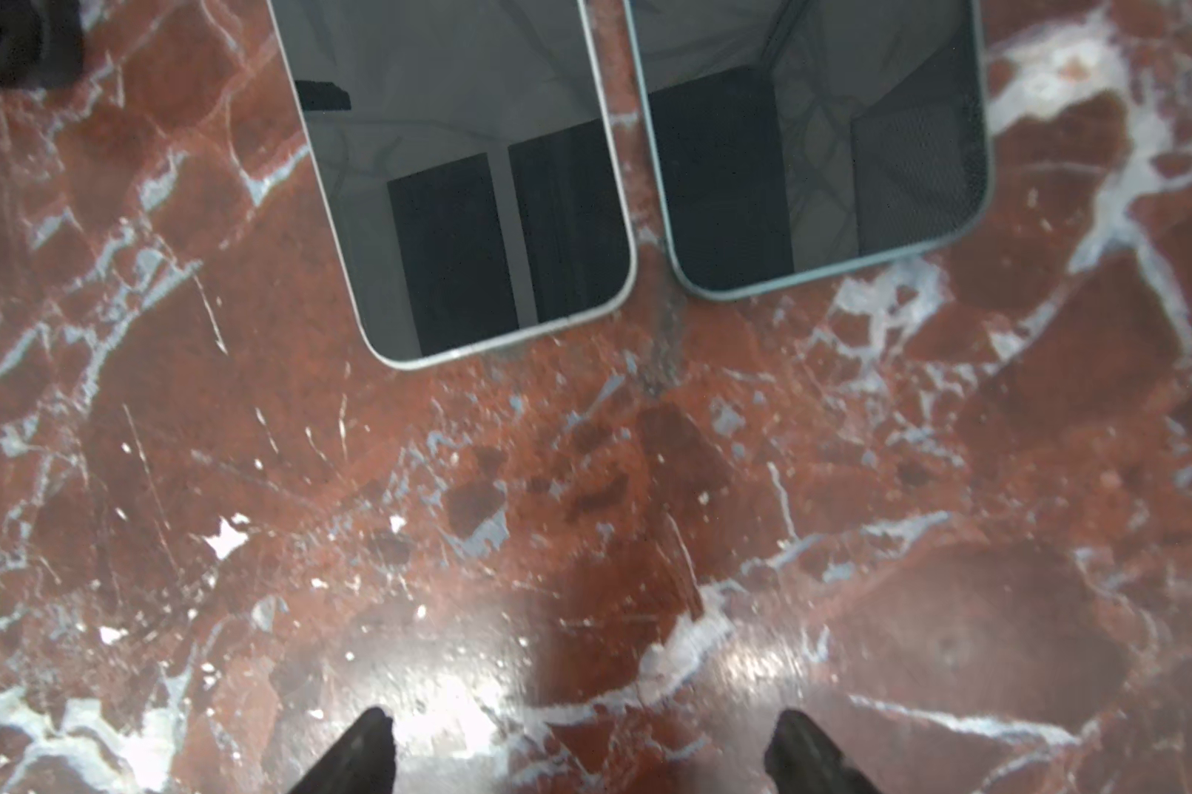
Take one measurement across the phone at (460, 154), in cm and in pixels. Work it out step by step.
Physical size ≈ 7.1 cm
Edge pixels: (322, 189), (607, 118)
Apparent size = √((607 - 322)² + (189 - 118)²) = 294 px
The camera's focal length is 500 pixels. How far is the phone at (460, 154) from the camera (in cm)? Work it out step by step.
Distance from the camera = focal length × physical size / apparent size = 500 × 7.1 / 294 = 12.1 cm
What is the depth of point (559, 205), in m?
0.12
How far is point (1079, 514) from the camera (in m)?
0.12
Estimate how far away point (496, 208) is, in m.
0.12
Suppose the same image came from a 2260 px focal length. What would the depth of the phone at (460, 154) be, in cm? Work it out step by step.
Distance from the camera = focal length × physical size / apparent size = 2260 × 7.1 / 294 = 54.6 cm
